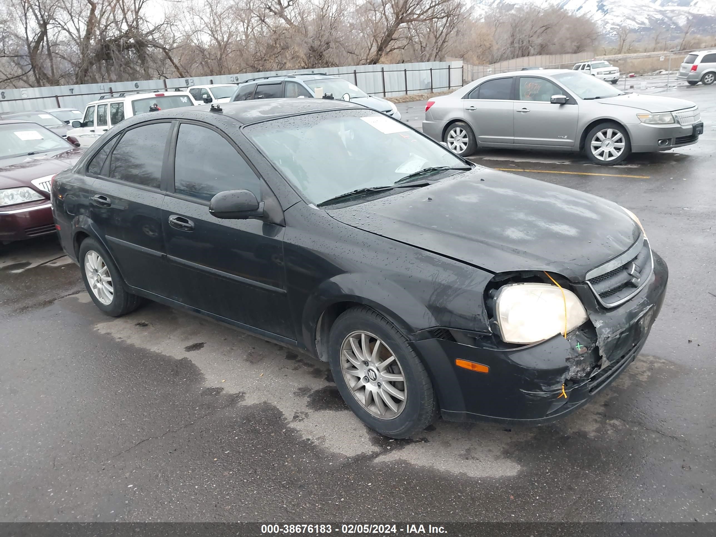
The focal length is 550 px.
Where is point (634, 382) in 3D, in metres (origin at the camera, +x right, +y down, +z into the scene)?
(1.70, 0.70, 3.41)

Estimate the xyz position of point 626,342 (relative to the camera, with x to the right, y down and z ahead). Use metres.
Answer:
(1.36, 0.37, 2.80)

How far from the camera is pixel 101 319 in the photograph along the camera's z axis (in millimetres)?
5070

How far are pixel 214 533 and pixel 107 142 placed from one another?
11.5ft

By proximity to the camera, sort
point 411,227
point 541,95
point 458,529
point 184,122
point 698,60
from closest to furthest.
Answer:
1. point 458,529
2. point 411,227
3. point 184,122
4. point 541,95
5. point 698,60

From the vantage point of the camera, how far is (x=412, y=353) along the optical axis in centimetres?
277

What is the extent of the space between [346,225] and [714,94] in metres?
23.1

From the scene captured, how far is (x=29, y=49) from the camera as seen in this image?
3388 centimetres

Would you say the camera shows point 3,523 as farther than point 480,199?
No

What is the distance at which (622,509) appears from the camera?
2.49m

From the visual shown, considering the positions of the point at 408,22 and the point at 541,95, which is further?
the point at 408,22

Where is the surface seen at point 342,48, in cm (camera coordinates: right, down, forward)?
(-120, -1654, 4166)

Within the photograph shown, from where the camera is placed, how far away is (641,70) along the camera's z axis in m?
44.1

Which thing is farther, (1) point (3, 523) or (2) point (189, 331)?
(2) point (189, 331)

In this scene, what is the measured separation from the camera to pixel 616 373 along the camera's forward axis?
9.40 ft

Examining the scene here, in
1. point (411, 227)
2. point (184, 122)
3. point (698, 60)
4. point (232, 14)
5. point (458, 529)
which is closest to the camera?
point (458, 529)

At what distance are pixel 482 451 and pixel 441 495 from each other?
1.33 ft

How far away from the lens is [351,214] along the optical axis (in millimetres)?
3209

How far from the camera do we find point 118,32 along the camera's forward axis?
33.8 m

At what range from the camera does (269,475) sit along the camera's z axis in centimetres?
289

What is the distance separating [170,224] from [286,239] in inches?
44.9

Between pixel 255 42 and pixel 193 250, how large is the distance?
131 ft

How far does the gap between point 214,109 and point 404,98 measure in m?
30.5
